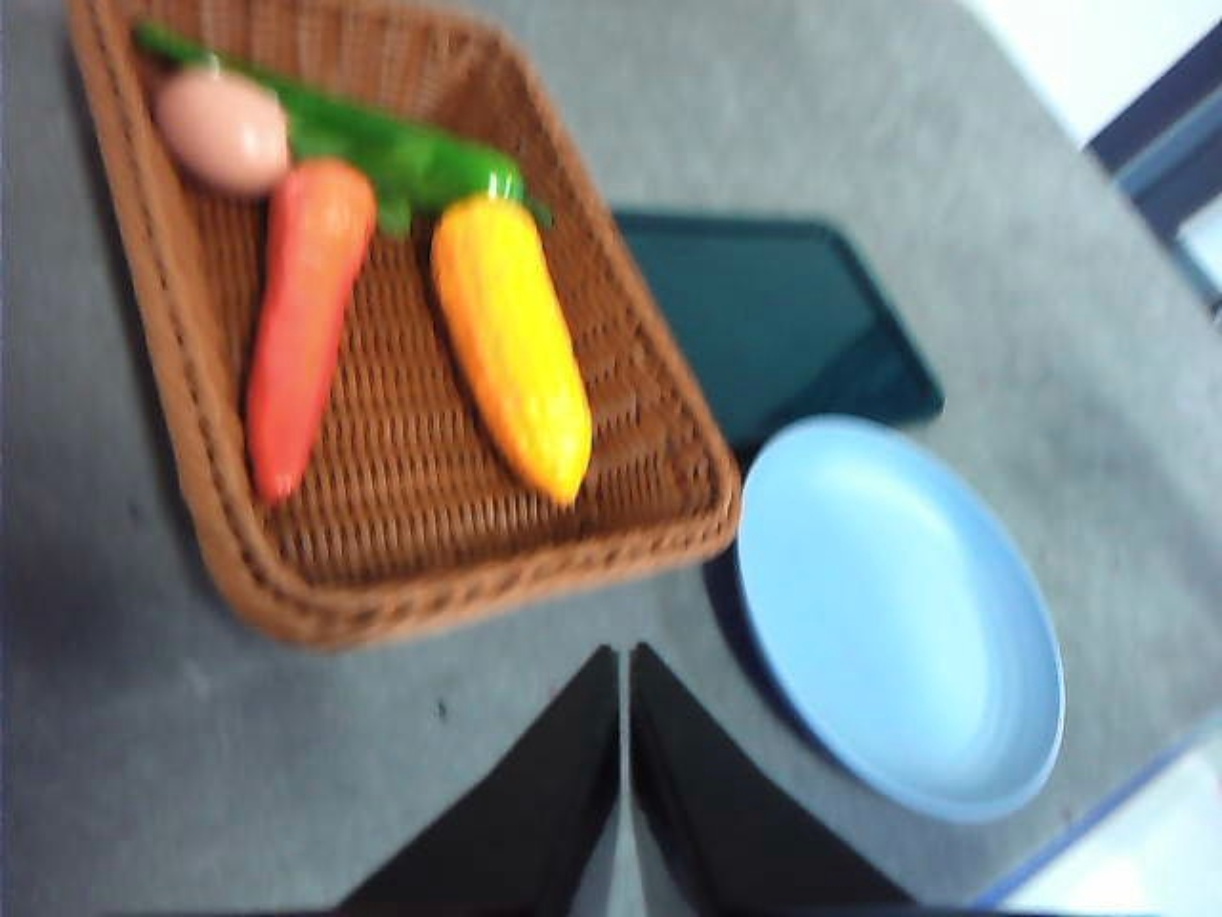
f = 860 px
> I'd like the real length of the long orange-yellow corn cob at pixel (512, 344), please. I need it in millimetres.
141 millimetres
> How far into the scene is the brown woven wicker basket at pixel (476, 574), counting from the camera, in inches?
10.9 inches
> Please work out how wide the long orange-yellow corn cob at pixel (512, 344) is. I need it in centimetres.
4.8 centimetres
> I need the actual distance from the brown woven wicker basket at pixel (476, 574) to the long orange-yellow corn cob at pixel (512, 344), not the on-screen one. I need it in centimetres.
11.1 centimetres
